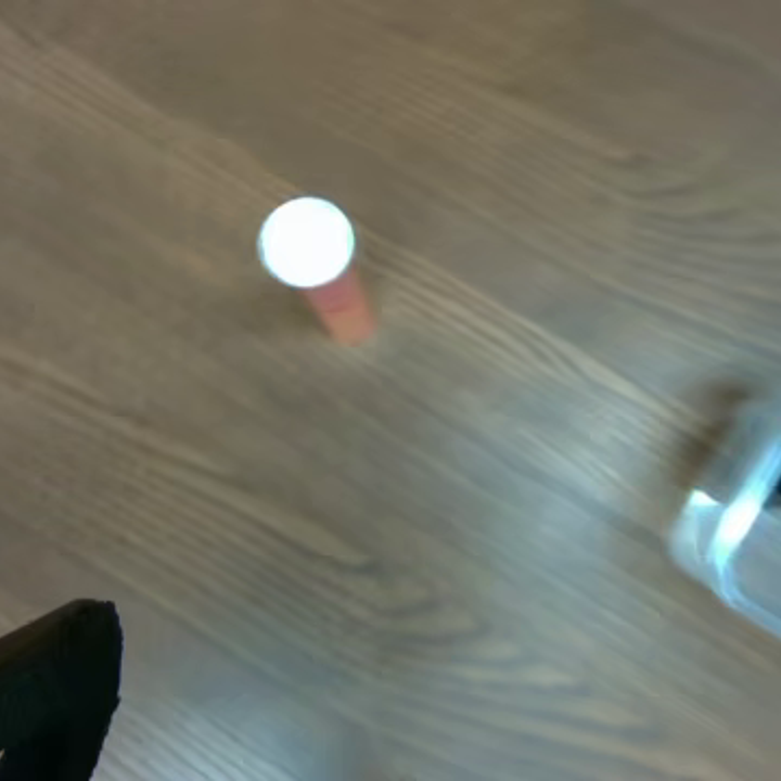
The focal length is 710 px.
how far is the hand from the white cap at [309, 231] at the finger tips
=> Roughly 20.8 cm
